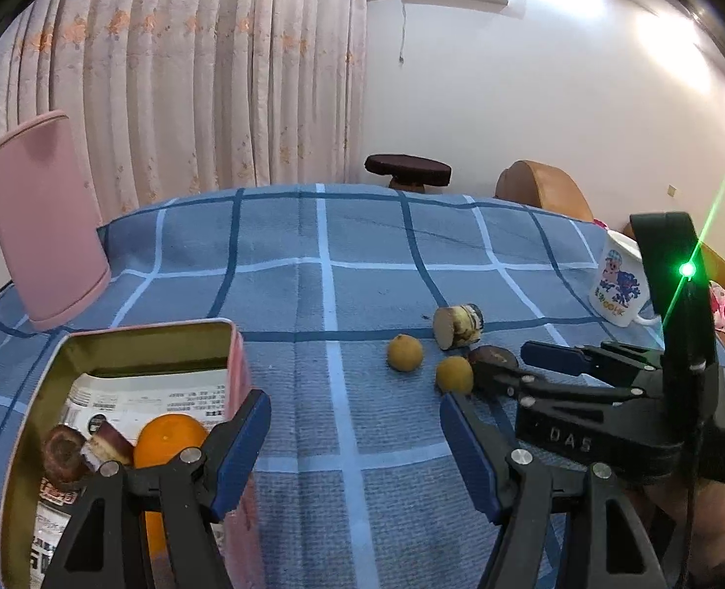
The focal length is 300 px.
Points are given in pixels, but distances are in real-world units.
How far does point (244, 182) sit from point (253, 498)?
54.04 inches

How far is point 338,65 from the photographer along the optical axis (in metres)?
1.679

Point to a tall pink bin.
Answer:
[46, 219]

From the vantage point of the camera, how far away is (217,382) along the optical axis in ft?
0.587

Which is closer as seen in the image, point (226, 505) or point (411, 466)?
point (226, 505)

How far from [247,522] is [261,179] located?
1538 mm

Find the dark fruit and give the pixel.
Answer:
(493, 356)

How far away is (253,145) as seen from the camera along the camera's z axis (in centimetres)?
124.2

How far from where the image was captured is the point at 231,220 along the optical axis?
0.328 m

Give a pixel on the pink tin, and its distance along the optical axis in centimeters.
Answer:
[240,351], 15.8 centimeters

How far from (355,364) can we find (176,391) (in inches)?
5.04

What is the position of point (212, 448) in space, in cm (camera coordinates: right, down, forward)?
(-4.4, 4.5, 7.3)

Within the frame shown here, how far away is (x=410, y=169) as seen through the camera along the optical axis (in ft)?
6.170

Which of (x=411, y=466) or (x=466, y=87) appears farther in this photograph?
(x=466, y=87)

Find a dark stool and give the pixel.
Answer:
(407, 167)

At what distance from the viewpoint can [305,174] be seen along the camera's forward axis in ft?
5.932

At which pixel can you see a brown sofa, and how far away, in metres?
(542, 189), 1.123 metres

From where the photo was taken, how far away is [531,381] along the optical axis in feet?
0.443

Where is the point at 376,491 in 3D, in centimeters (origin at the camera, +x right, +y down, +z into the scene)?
(0.8, 10.3, 13.4)

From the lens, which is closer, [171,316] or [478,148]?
[171,316]

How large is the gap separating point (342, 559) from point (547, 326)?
0.264 metres

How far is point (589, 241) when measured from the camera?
15.64 inches
